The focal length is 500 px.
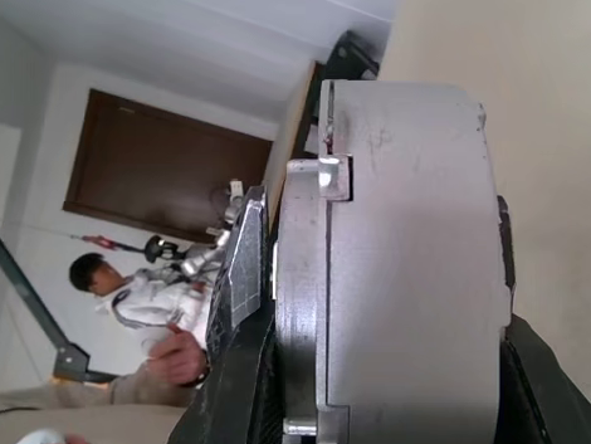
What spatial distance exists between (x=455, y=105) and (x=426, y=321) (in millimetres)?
41

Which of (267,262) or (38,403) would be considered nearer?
(267,262)

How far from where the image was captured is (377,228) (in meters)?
0.07

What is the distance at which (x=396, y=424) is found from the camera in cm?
6.9

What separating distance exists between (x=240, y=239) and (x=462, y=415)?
2.12 inches

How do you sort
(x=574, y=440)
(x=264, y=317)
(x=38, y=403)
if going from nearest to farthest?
(x=574, y=440)
(x=264, y=317)
(x=38, y=403)

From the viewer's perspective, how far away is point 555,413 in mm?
62

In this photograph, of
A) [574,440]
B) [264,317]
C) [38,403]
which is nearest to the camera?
[574,440]

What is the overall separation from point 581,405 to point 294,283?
0.04 metres

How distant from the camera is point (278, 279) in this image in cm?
8.1

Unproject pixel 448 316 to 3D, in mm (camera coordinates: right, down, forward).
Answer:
(22, 14, 69)

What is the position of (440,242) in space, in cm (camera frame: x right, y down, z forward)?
(2.2, 0.3, 7.3)

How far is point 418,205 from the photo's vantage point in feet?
0.25

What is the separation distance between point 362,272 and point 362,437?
0.02 m

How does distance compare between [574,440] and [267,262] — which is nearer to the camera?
[574,440]

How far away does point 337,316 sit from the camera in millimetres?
70

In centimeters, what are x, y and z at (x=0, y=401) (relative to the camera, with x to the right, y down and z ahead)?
(-49.0, 30.0, 83.1)

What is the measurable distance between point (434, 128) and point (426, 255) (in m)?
0.03

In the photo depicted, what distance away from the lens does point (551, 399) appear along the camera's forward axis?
64 mm

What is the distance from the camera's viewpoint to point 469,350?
0.07 m

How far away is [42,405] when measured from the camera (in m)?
0.83

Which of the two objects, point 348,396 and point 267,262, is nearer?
point 348,396
